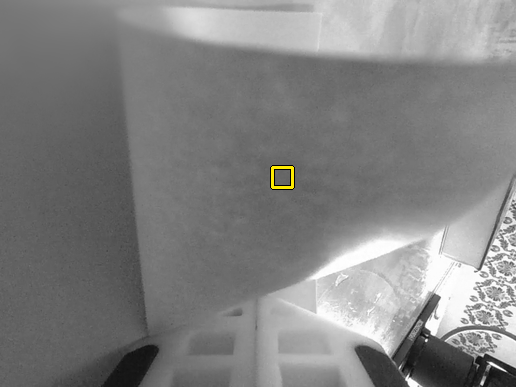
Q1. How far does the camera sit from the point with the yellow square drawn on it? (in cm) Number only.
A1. 6.7

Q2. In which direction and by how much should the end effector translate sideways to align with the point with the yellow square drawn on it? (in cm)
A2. right: 0.6

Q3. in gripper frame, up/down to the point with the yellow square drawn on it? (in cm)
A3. up: 4.6

